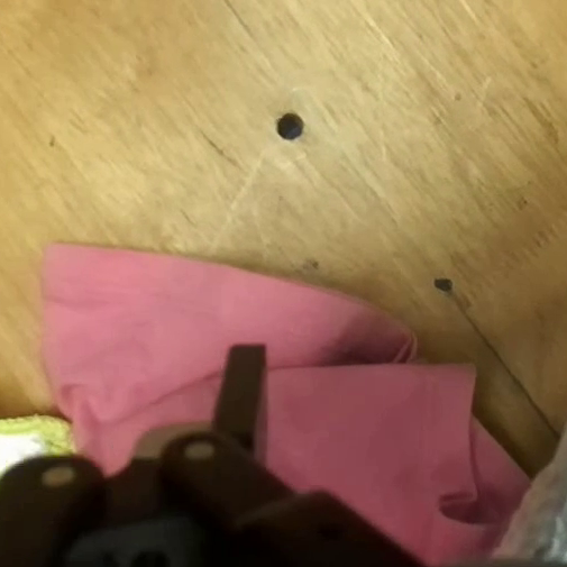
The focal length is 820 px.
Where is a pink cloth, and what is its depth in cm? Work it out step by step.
Location: (378, 441)
Opposite edges: (43, 329), (518, 468)
Apparent size = sqrt((518 - 43)^2 + (468 - 329)^2) = 495 px
Actual size ≈ 17.0 cm
Distance = focal length * actual size / apparent size = 820 * 17.0 / 495 = 28.2 cm
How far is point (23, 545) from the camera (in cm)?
9.6
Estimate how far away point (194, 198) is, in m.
0.293
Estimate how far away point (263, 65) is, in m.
0.291
